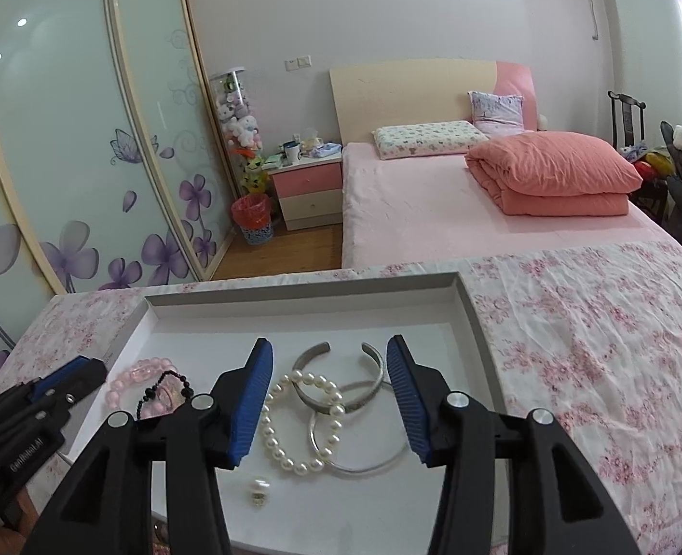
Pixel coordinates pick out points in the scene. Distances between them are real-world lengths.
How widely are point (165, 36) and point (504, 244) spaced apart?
211.3 cm

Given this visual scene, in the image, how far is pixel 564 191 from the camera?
2.602 feet

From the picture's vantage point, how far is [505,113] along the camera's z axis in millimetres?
1554

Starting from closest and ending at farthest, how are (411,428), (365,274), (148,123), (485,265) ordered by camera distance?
(411,428), (365,274), (485,265), (148,123)

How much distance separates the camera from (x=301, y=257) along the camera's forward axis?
1739 millimetres

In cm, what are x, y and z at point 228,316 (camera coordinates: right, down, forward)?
(-11.2, 3.9, 28.0)

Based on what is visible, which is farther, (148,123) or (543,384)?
(148,123)

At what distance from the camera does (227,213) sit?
79.67 inches

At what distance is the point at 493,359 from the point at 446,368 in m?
0.045

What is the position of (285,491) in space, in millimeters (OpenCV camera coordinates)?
(-33, 134, 148)

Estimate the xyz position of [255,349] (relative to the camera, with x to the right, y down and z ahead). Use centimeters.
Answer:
(-3.3, 2.8, 10.9)

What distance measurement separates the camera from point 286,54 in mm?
1580

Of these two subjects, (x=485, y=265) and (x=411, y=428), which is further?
(x=485, y=265)

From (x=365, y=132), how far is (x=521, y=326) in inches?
75.17

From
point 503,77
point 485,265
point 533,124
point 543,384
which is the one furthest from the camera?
point 533,124

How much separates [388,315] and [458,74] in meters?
2.052

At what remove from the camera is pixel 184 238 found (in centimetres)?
146.2

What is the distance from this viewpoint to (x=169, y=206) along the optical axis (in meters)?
1.339

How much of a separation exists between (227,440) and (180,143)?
6.063ft

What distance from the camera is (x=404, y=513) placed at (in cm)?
12.8

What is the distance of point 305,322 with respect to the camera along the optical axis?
0.865ft

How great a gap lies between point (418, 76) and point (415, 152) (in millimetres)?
658

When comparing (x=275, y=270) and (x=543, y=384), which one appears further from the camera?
(x=275, y=270)
